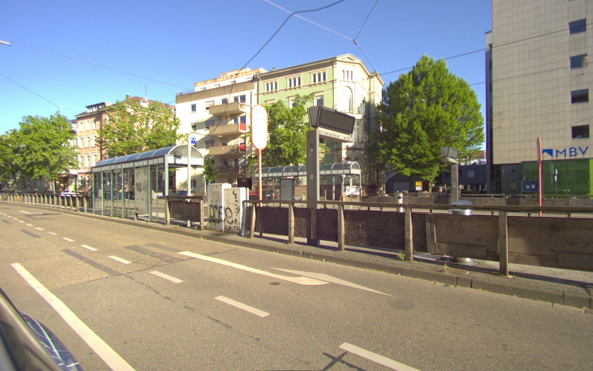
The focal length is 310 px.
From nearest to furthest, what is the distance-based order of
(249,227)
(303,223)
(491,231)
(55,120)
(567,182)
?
(491,231), (303,223), (249,227), (567,182), (55,120)

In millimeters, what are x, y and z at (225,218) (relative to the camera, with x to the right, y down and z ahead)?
(-1965, 983, 9112)

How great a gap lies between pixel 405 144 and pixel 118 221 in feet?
87.6

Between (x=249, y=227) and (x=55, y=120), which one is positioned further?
(x=55, y=120)

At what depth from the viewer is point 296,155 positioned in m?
29.9

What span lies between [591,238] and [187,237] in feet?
28.9

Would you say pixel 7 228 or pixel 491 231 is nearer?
pixel 491 231

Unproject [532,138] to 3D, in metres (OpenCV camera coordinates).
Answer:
(24.65, -4.57, 31.55)

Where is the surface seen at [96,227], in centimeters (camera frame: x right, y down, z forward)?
(-780, 165, 1229)

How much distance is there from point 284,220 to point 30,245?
6835 millimetres

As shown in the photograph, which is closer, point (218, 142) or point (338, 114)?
point (338, 114)

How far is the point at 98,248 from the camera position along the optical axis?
780 centimetres

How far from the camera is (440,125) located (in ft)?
92.6

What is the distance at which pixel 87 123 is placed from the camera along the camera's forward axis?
59.7 metres

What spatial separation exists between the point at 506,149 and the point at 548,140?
3571 mm

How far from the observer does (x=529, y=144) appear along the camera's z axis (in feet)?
104

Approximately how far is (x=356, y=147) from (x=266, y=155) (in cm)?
1178

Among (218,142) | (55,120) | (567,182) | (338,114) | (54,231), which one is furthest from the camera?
(55,120)

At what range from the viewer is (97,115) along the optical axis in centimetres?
5723

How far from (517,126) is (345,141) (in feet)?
109

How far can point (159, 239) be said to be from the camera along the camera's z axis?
9.21 m

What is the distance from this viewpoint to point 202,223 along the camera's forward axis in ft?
31.7

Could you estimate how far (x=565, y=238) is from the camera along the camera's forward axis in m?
4.17
